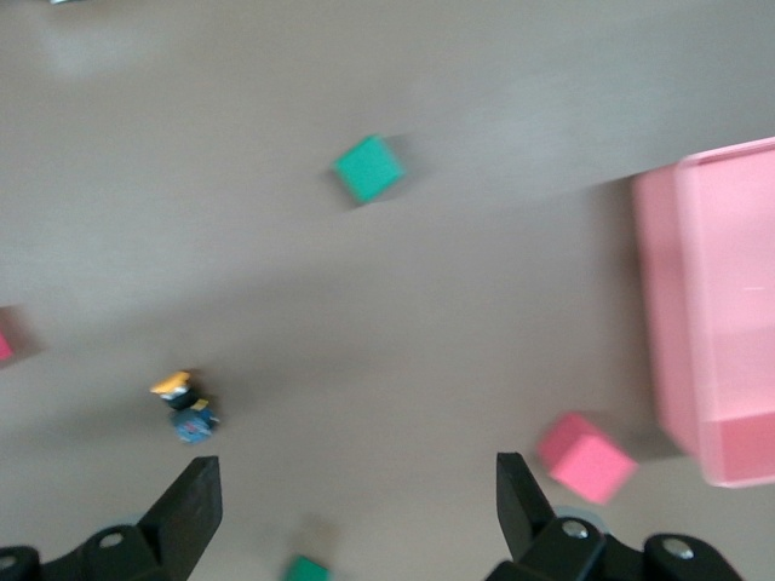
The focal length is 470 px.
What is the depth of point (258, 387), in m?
0.55
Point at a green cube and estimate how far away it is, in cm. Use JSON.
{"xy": [369, 166], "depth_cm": 44.8}
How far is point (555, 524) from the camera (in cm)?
10.8
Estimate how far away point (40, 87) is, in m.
0.49
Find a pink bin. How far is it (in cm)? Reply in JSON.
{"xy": [706, 206], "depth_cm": 49.6}
